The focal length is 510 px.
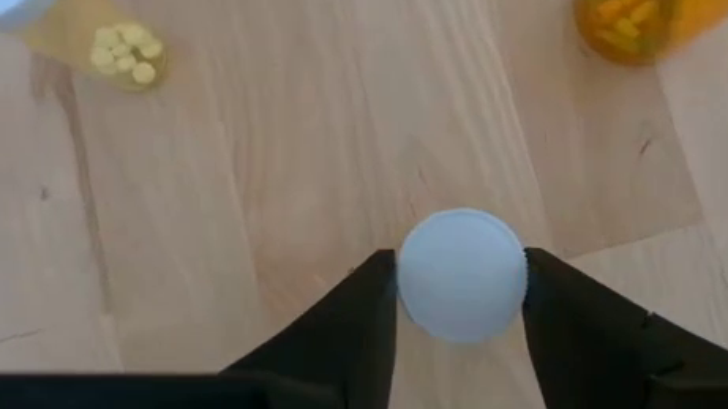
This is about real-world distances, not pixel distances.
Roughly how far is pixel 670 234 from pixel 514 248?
3.30 inches

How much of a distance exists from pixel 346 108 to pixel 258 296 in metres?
0.065

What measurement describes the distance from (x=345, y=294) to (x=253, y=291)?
0.087m

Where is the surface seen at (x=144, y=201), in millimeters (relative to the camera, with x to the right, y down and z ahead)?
(-70, -1, 169)

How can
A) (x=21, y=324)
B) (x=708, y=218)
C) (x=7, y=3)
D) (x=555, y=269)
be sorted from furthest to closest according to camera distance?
(x=21, y=324) > (x=708, y=218) > (x=7, y=3) > (x=555, y=269)

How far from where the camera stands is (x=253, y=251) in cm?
16.4

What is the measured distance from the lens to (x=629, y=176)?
153mm

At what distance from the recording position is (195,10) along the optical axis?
0.565ft

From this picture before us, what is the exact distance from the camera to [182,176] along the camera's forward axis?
0.168 meters

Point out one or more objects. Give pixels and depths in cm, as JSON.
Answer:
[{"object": "slim bottle", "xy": [461, 273], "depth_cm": 9.8}]

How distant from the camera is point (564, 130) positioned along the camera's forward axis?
156mm

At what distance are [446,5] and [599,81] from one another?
55 millimetres

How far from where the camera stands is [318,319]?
7.4cm

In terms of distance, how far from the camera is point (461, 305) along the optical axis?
0.098 meters

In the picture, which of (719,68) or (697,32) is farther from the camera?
(719,68)

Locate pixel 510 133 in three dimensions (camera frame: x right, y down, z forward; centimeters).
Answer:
(4.7, -2.3, 15.8)

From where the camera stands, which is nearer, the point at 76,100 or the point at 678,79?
the point at 678,79

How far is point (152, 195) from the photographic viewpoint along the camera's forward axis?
0.169 m
